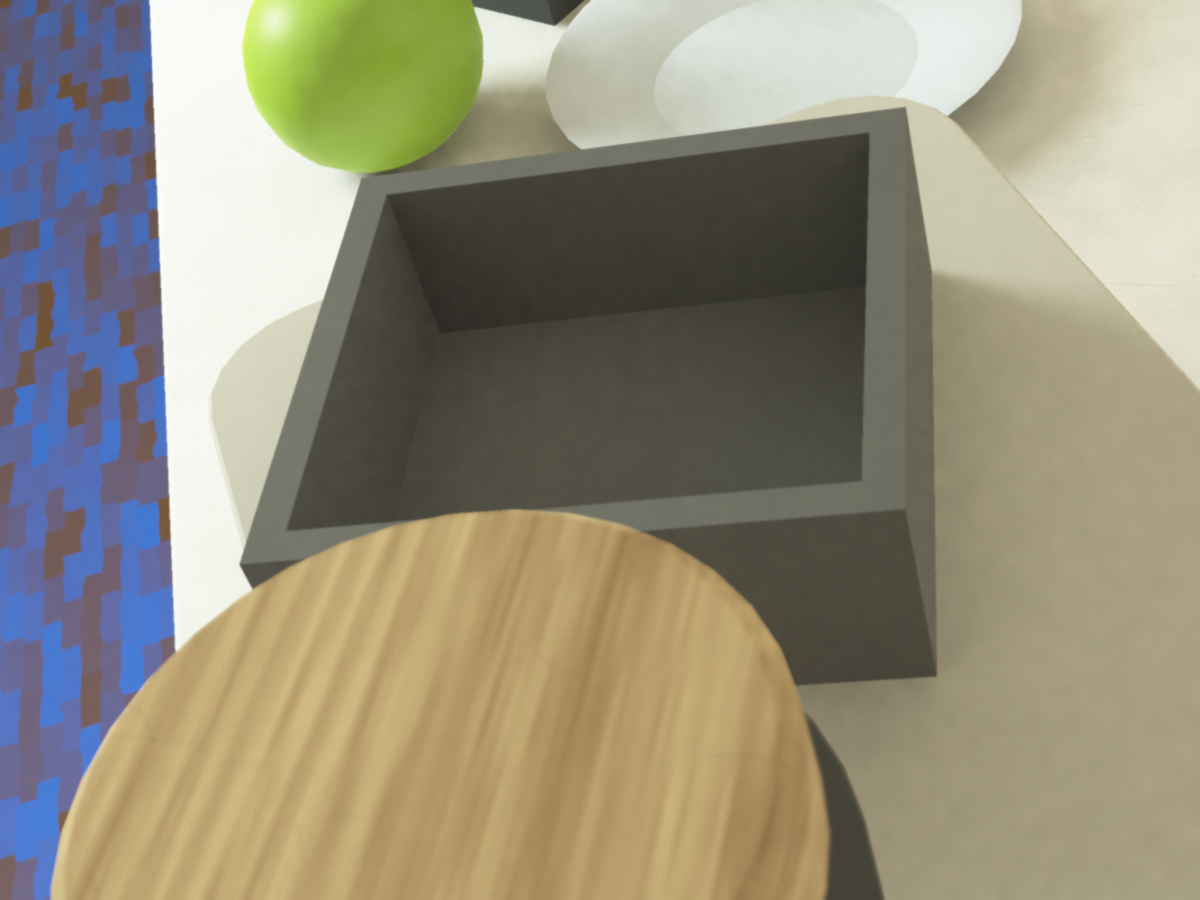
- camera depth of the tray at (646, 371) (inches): 14.1
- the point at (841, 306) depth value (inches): 14.1
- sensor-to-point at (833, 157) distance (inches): 13.4
